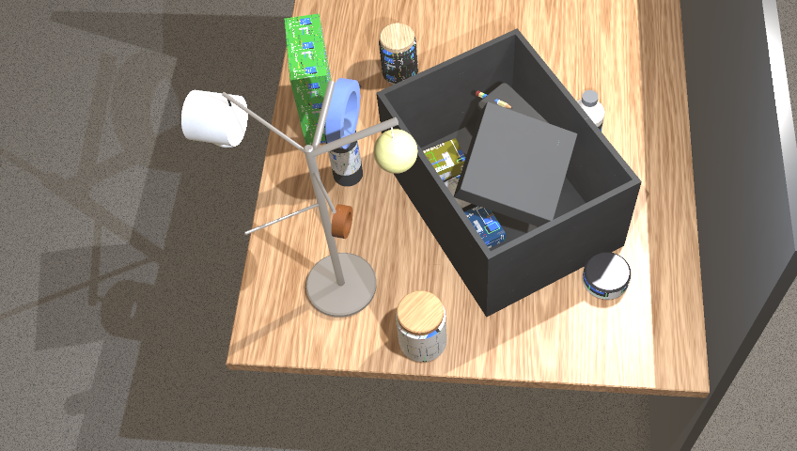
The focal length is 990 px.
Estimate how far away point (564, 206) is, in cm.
190.4
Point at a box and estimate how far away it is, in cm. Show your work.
Pixel: (515, 165)
Edges: (500, 213), (532, 117)
Size in pixels = √((532 - 500)² + (213 - 117)²) = 101 px
Actual size ≈ 17.8 cm
Distance from the camera = focal length · actual size / size in pixels = 990 · 17.8 / 101 = 174.5 cm
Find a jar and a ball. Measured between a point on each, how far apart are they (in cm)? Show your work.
Jar: pixel (398, 53), depth ≈ 199.6 cm
Ball: pixel (395, 151), depth ≈ 145.3 cm
Offset in the image plane ≈ 24.1 cm
Depth offset = 199.6 - 145.3 = 54.3 cm
Total distance = √(offset in the image plane² + depth offset²) = √(24.1² + 54.3²) = 59.4 cm
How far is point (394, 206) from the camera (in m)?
1.931
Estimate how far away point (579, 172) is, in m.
1.865
